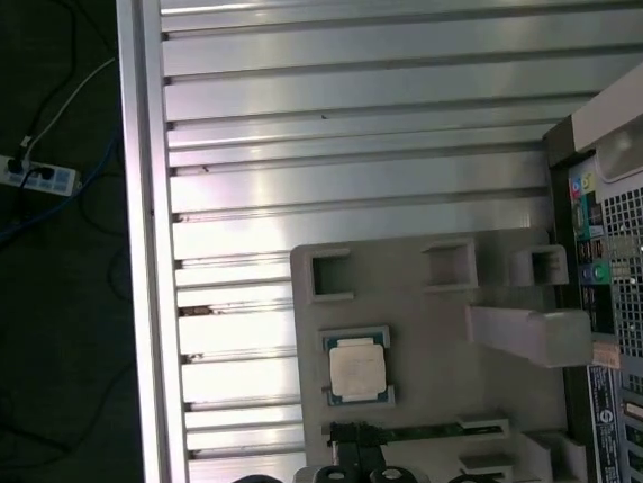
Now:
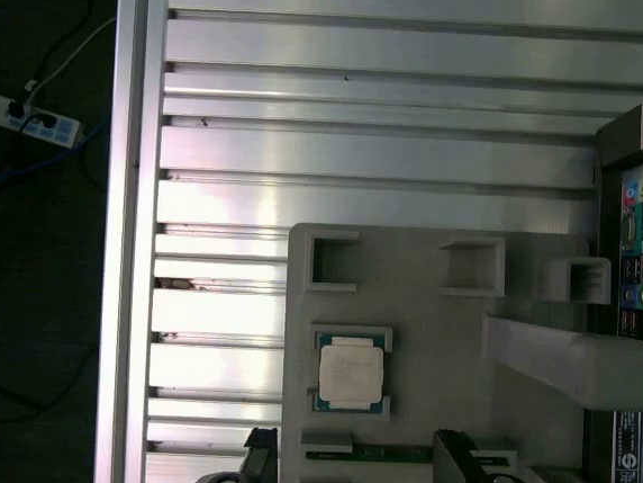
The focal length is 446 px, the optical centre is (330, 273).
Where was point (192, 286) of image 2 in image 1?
[211, 311]
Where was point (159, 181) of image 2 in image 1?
[172, 224]
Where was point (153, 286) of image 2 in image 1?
[178, 315]
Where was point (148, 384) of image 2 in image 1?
[183, 401]
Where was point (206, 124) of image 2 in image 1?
[207, 170]
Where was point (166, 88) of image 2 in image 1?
[170, 144]
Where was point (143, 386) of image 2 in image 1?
[179, 403]
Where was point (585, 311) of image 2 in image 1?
[552, 291]
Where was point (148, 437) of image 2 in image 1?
[188, 447]
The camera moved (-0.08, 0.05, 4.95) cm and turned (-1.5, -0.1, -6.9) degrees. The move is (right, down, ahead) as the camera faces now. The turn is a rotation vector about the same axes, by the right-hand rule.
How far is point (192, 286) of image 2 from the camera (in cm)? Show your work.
In image 1: (211, 311)
Lens distortion: small
Corrected for the turn = (211, 311) rotated by (1.5, 0.1, 6.9) degrees = (209, 285)
Disparity in x = 209 − 192 = 17 px
Pixels from centre = 209 − 330 = -121 px
Depth = (focal length × move right − pixels from centre × move ahead) ÷ disparity = (446 × (-0.08) − (-121) × 4.95) ÷ 17 = (-35.68 − (-598.95)) ÷ 17 = 563.27 ÷ 17 = 33.1 cm
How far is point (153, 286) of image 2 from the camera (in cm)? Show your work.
In image 1: (178, 315)
Lens distortion: small
Corrected for the turn = (178, 315) rotated by (1.5, 0.1, 6.9) degrees = (176, 285)
Disparity in x = 176 − 153 = 23 px
Pixels from centre = 176 − 330 = -154 px
Depth = (focal length × move right − pixels from centre × move ahead) ÷ disparity = (446 × (-0.08) − (-154) × 4.95) ÷ 23 = (-35.68 − (-762.3)) ÷ 23 = 726.62 ÷ 23 = 31.6 cm
